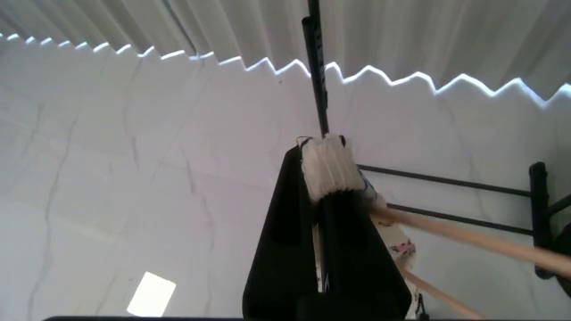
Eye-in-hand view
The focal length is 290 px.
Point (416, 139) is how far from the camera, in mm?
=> It's about 1212 mm away.
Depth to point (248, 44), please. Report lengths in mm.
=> It's about 1462 mm away.
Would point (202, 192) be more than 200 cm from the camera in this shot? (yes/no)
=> no
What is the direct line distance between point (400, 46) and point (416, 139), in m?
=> Just about 0.402 m.
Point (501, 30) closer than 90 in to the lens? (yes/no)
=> yes
